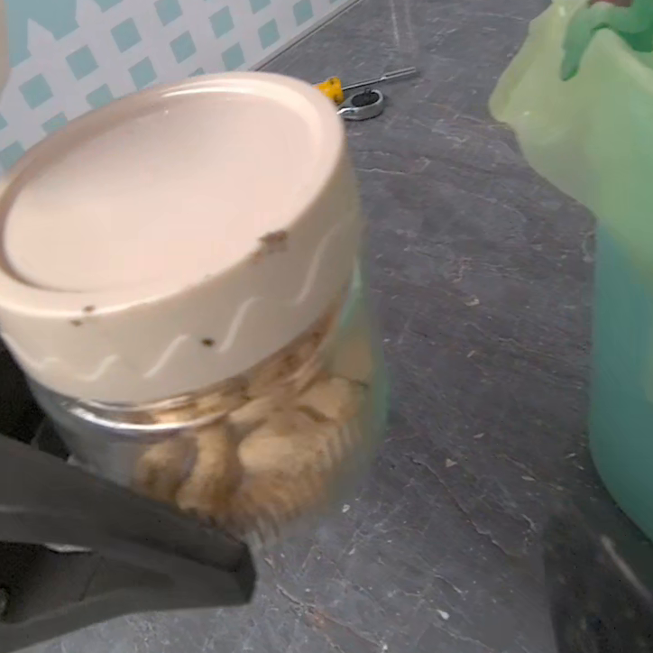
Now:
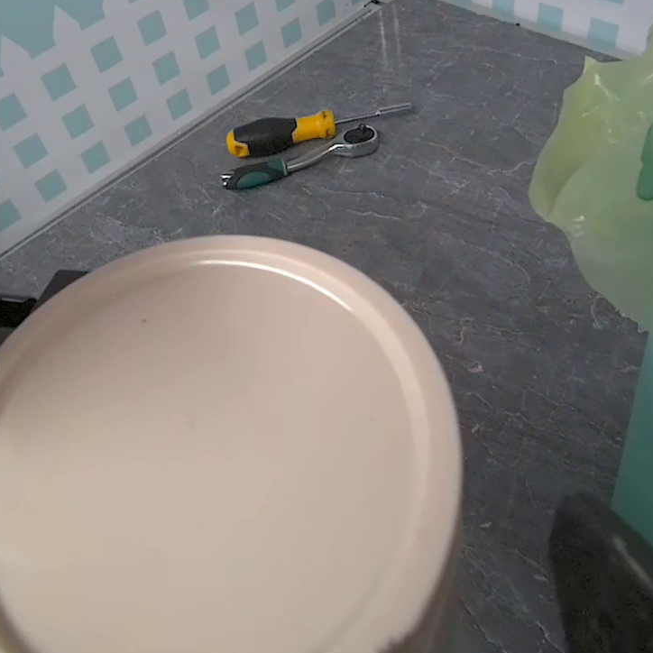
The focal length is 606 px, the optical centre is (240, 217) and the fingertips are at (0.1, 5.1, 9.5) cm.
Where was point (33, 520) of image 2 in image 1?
[43, 235]
